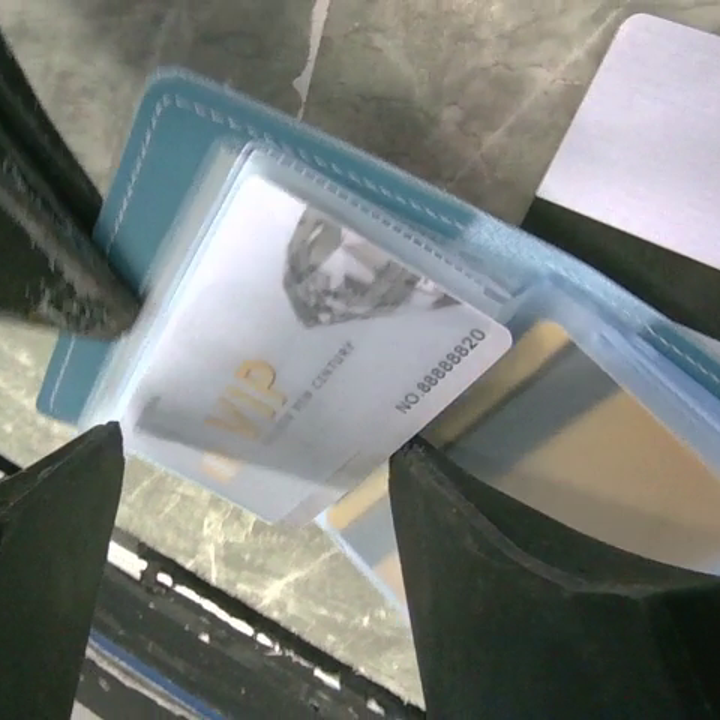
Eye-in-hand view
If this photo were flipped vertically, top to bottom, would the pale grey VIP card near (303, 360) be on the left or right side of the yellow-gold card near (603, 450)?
left
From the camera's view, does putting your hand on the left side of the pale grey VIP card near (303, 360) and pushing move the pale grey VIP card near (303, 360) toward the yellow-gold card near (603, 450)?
yes
